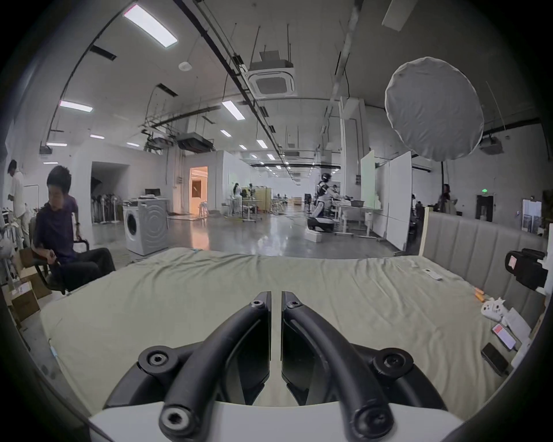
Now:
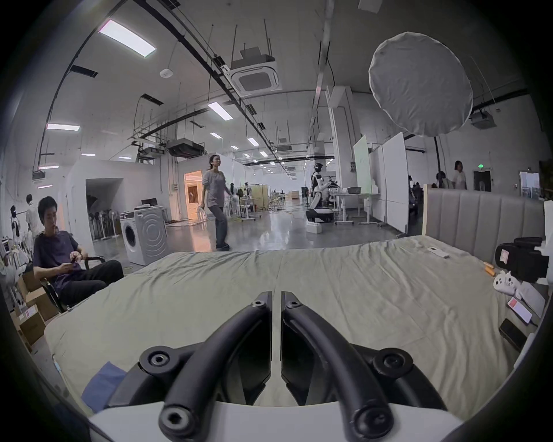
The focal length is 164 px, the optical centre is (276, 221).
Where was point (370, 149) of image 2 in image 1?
[377, 164]
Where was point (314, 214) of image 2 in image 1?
[315, 222]
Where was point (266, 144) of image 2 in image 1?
[275, 147]
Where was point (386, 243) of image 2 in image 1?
[384, 260]
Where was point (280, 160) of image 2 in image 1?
[286, 164]
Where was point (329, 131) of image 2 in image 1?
[338, 141]
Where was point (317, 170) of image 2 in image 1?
[325, 180]
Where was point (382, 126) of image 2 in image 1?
[391, 142]
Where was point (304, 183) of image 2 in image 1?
[308, 190]
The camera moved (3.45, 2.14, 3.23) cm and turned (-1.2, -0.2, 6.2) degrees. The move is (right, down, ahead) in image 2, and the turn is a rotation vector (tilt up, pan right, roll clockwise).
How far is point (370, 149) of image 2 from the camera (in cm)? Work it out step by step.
Match in image 1: (377, 164)
Lens distortion: too large to triangulate
Depth by eye: about 361.8 cm
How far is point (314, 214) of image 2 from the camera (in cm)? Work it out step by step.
Match in image 1: (315, 222)
Lens distortion: small
With the camera's turn undone = (315, 222) rotated by (1.2, 0.2, -6.2) degrees = (315, 214)
Shift in x = 315 - 314 = 1 px, too small to triangulate
Depth by eye: about 408.7 cm
